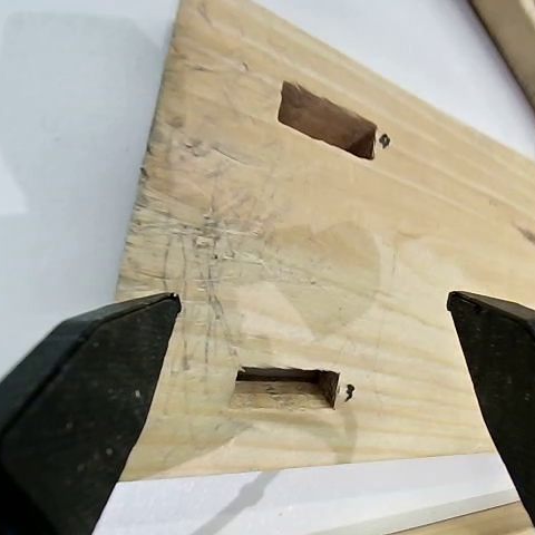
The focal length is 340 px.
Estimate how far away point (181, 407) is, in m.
0.11
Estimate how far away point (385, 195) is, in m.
0.14
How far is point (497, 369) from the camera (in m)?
0.08
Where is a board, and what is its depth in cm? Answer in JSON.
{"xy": [313, 208], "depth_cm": 12.4}
